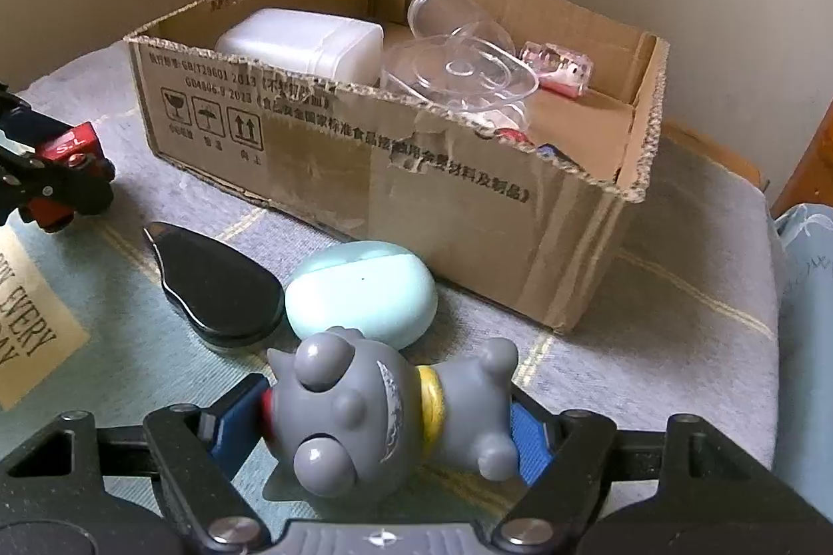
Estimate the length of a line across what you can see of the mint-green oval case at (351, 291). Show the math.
Actual span ≈ 5.8 cm
Opposite edges: (288, 284), (437, 301)
Span in the image = √((437 - 288)² + (301 - 284)²) = 150 px
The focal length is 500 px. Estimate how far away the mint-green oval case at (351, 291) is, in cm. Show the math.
Depth = focal length · actual span / span in the image = 500 · 5.8 / 150 = 19.3 cm
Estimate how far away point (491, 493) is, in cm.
15.7
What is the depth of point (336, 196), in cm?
21.1
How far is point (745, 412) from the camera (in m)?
0.18
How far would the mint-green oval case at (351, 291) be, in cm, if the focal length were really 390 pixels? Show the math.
Depth = focal length · actual span / span in the image = 390 · 5.8 / 150 = 15.1 cm
